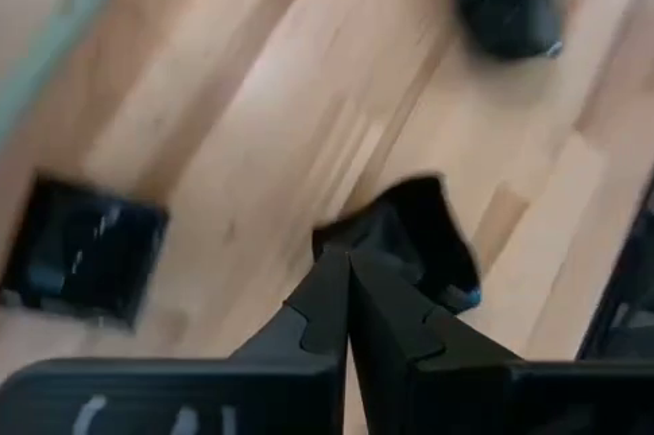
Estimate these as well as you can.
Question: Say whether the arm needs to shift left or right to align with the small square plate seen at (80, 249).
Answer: left

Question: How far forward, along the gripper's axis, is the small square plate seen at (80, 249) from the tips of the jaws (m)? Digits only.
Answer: 0.084

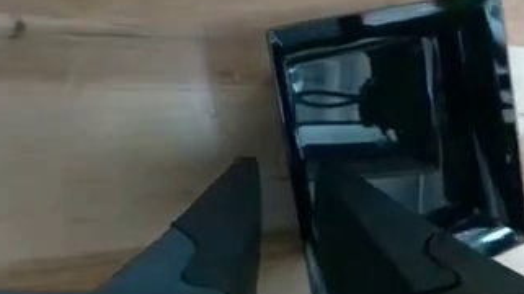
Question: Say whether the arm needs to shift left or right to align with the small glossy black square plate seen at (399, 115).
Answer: right

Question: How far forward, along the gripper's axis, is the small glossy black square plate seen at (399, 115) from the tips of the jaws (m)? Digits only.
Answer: 0.009

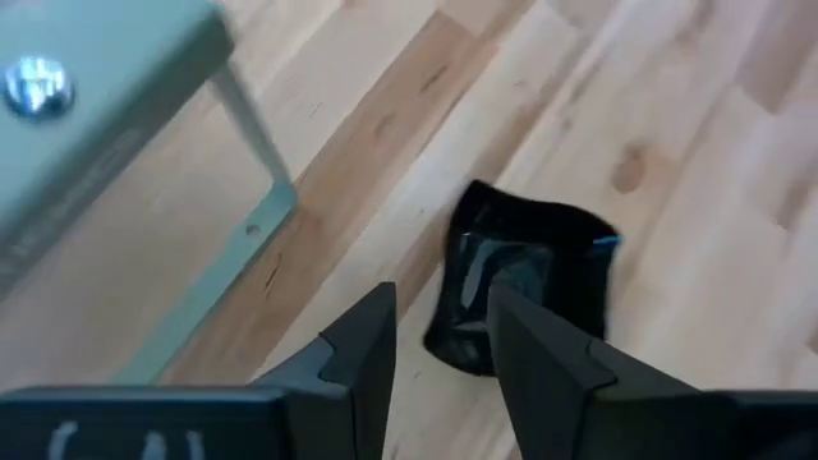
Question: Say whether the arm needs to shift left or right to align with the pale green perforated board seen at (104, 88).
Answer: left

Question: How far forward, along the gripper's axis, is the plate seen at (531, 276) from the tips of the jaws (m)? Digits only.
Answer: 0.108

